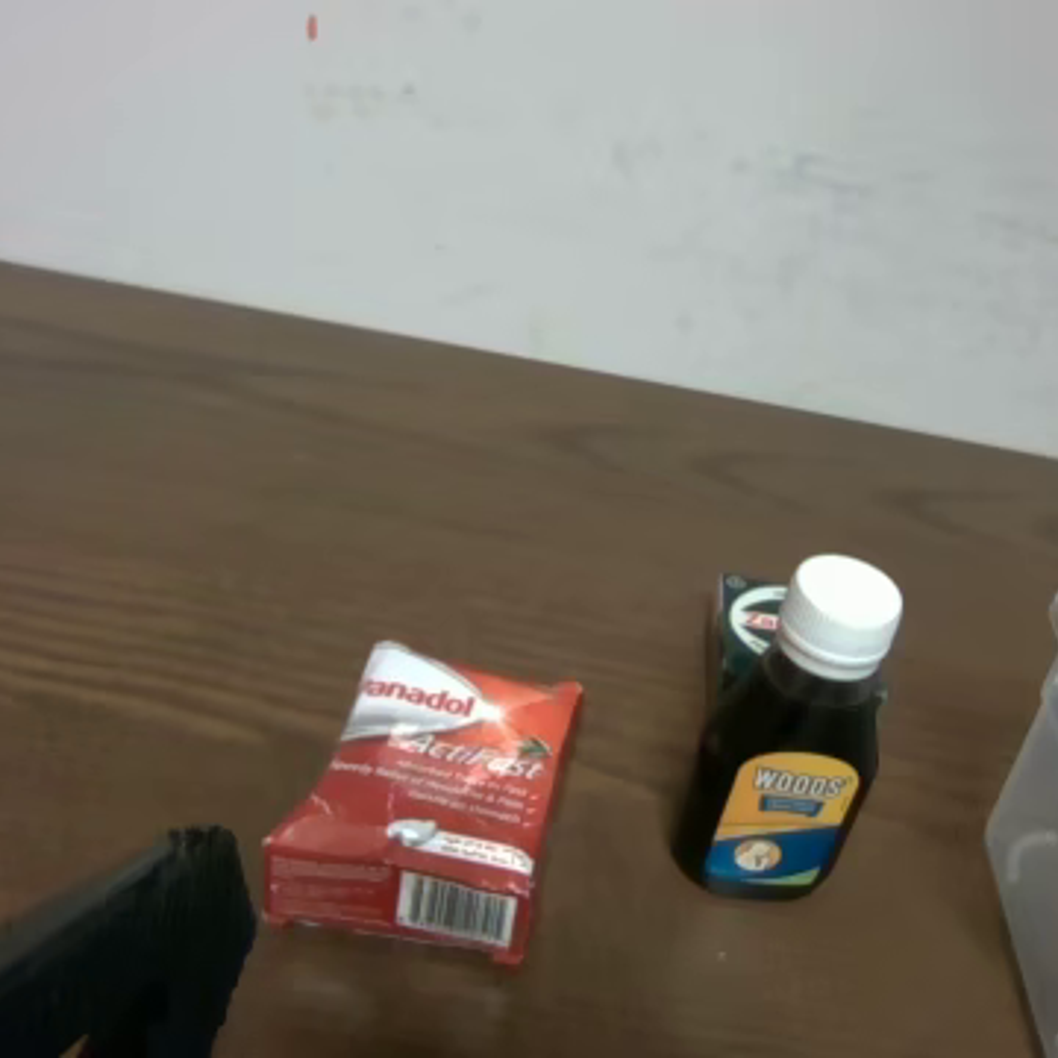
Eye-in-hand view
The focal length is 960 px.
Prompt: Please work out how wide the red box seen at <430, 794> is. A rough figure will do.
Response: approximately 6 cm

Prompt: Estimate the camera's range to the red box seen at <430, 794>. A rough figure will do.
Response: approximately 26 cm

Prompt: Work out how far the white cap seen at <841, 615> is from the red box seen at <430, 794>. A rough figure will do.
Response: approximately 12 cm

